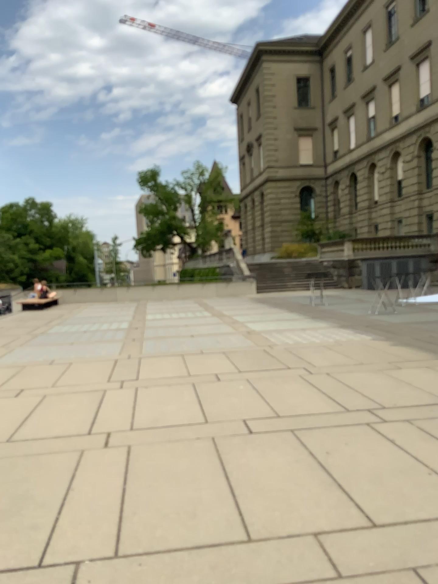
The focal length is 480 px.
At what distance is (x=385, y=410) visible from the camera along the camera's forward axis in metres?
4.74

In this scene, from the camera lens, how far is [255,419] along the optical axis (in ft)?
15.4

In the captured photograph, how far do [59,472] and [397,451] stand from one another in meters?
2.64

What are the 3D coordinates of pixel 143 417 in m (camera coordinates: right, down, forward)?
(-0.78, 1.31, 4.96)

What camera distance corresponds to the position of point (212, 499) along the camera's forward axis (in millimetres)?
3182

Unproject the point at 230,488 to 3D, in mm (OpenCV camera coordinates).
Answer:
(73, 1366, 3332)

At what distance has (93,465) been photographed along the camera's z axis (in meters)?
3.83

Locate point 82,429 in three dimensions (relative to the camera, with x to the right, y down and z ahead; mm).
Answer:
(-1352, 1360, 4738)

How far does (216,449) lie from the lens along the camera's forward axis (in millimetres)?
4031

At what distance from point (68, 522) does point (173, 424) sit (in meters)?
1.82

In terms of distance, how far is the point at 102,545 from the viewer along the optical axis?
272 cm

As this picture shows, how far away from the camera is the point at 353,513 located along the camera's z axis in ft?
9.67

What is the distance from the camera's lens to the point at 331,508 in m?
3.01

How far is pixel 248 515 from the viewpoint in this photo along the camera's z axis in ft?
9.75
